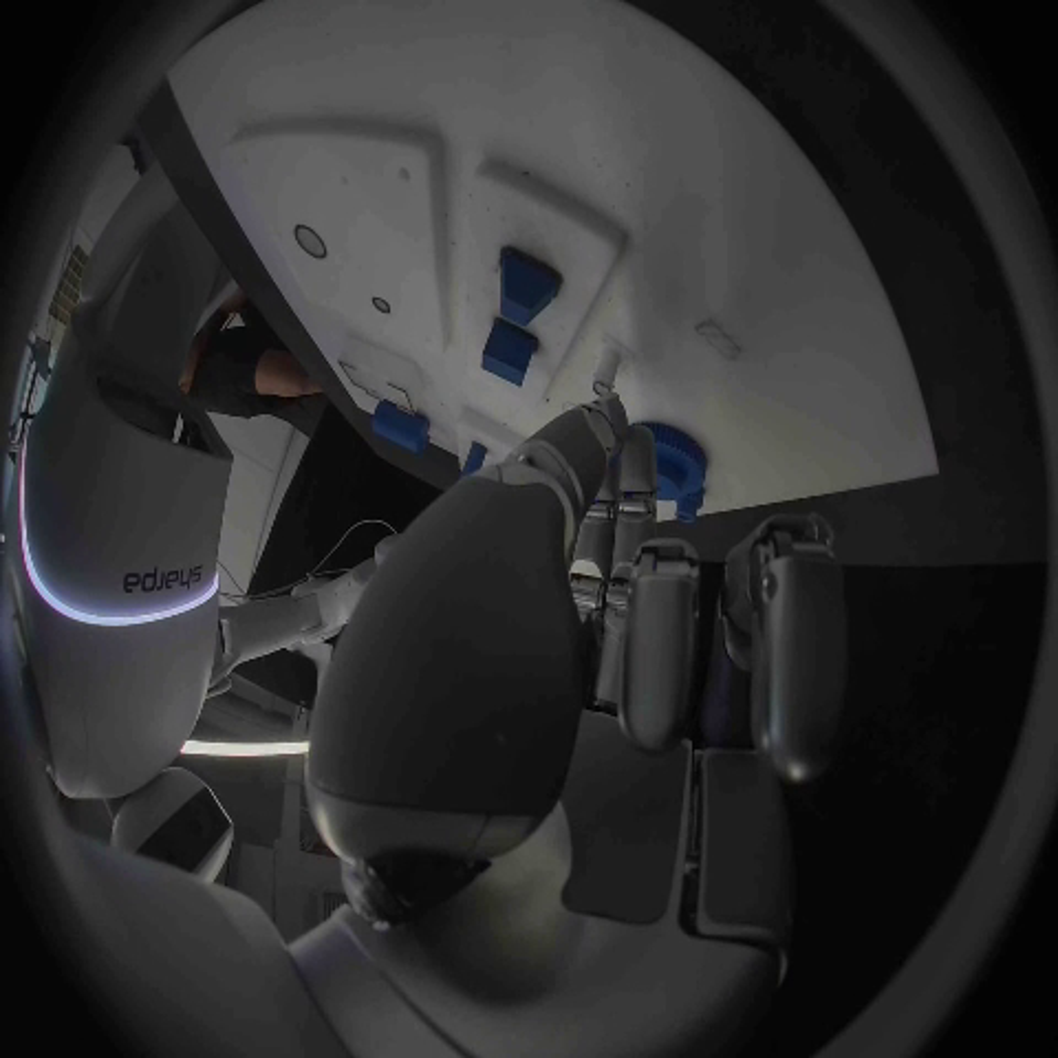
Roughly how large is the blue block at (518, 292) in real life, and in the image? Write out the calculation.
Physical size ≈ 2.0 cm
Opposite edges: (506, 318), (534, 261)
Size in pixels = sqrt((534 - 506)^2 + (318 - 261)^2) = 64 px
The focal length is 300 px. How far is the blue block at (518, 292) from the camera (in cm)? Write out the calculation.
Depth = focal length * physical size / size in pixels = 300 * 2.0 / 64 = 9.4 cm
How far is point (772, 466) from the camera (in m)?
0.128
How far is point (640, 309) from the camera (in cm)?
9.7
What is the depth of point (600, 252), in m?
0.076
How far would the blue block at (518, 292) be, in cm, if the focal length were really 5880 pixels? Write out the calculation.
Depth = focal length * physical size / size in pixels = 5880 * 2.0 / 64 = 183.8 cm
